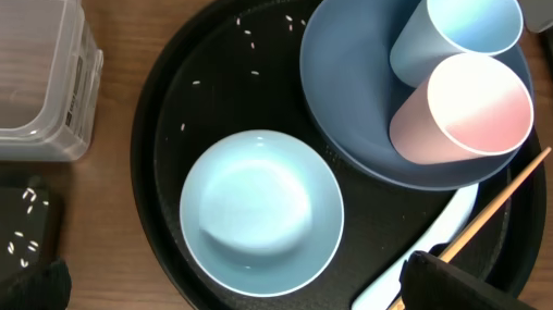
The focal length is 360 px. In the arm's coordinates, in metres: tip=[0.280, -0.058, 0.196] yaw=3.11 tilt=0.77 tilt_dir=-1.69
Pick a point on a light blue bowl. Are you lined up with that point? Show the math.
Light blue bowl: at (261, 199)
Spot straight below the gripper: (214, 264)
Gap right in the picture ≈ 0.039 m
Gap up in the picture ≈ 0.051 m
Picture right, in the arm's axes = (cos(yaw), sin(yaw)) = (cos(3.11), sin(3.11)) = (-1.000, 0.032)
Picture up, in the arm's axes = (-sin(yaw), cos(yaw)) = (-0.032, -1.000)
Move = gap right × picture right + gap up × picture up = 0.039 × (-1.000, 0.032) + 0.051 × (-0.032, -1.000) = (-0.041, -0.050) m
New position = tip + move = (0.280, -0.058) + (-0.041, -0.050) = (0.239, -0.108) m
Distance to move = √((-0.041)² + (-0.050)²) = 0.065 m
Lined up (within 0.02 m)? 0.065 ≥ 0.02, so no
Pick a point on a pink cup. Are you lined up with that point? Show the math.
Pink cup: at (463, 120)
Spot straight below the gripper: (214, 264)
Gap right in the picture ≈ 0.190 m
Gap up in the picture ≈ 0.107 m
Picture right, in the arm's axes = (cos(yaw), sin(yaw)) = (cos(3.11), sin(3.11)) = (-1.000, 0.032)
Picture up, in the arm's axes = (-sin(yaw), cos(yaw)) = (-0.032, -1.000)
Move = gap right × picture right + gap up × picture up = 0.190 × (-1.000, 0.032) + 0.107 × (-0.032, -1.000) = (-0.193, -0.101) m
New position = tip + move = (0.280, -0.058) + (-0.193, -0.101) = (0.087, -0.159) m
Distance to move = √((-0.193)² + (-0.101)²) = 0.218 m
Lined up (within 0.02 m)? 0.218 ≥ 0.02, so no
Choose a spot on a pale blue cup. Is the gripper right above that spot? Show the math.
Pale blue cup: at (465, 21)
Spot straight below the gripper: (214, 264)
Gap right in the picture ≈ 0.210 m
Gap up in the picture ≈ 0.200 m
Picture right, in the arm's axes = (cos(yaw), sin(yaw)) = (cos(3.11), sin(3.11)) = (-1.000, 0.032)
Picture up, in the arm's axes = (-sin(yaw), cos(yaw)) = (-0.032, -1.000)
Move = gap right × picture right + gap up × picture up = 0.210 × (-1.000, 0.032) + 0.200 × (-0.032, -1.000) = (-0.216, -0.193) m
New position = tip + move = (0.280, -0.058) + (-0.216, -0.193) = (0.064, -0.251) m
Distance to move = √((-0.216)² + (-0.193)²) = 0.290 m
Lined up (within 0.02 m)? 0.290 ≥ 0.02, so no
